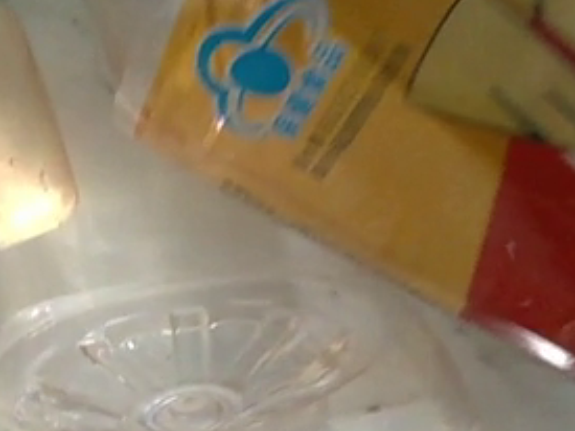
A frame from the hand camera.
camera range to the point at (565, 114) (inches)	3.1
the point at (444, 137) range from camera (inches)	3.2
camera-to-point at (389, 201) distance (inches)	3.4
the point at (341, 300) distance from lens (inches)	5.4
